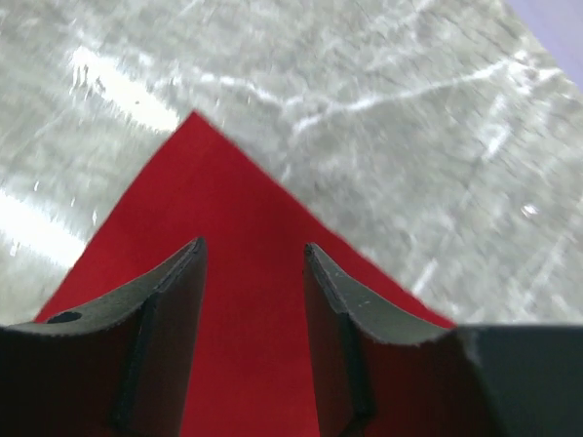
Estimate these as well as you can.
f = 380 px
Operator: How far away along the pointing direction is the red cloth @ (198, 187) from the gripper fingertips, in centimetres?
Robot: 7.4 centimeters.
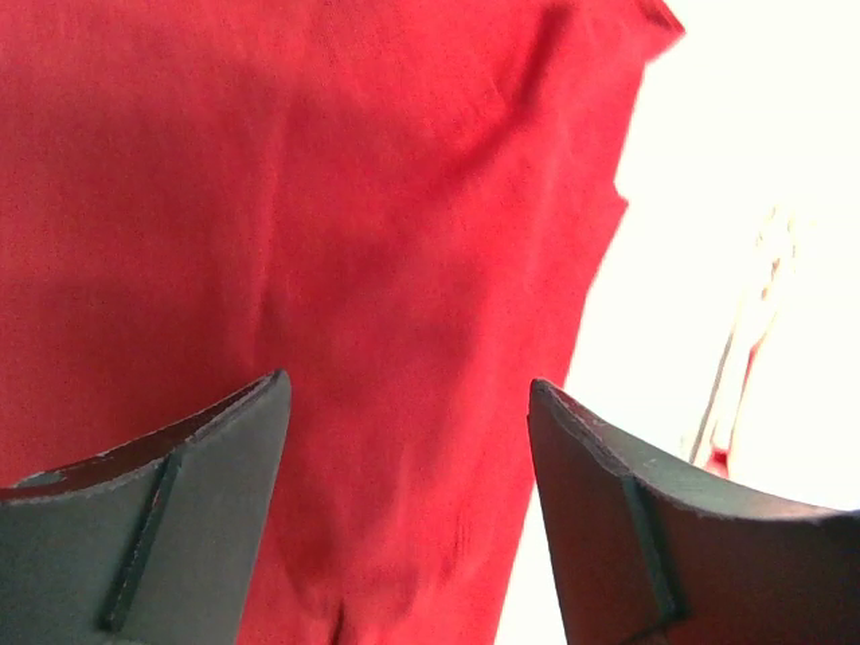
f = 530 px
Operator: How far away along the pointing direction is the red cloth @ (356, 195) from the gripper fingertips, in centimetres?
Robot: 5.0 centimeters.
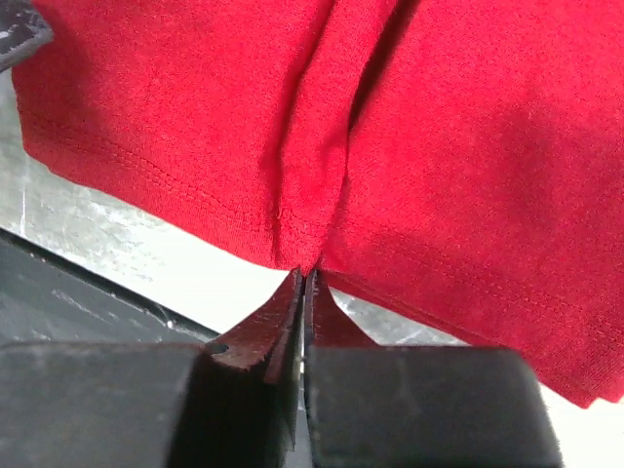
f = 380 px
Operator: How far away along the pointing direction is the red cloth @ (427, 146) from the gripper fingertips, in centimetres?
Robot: 2.0 centimeters.
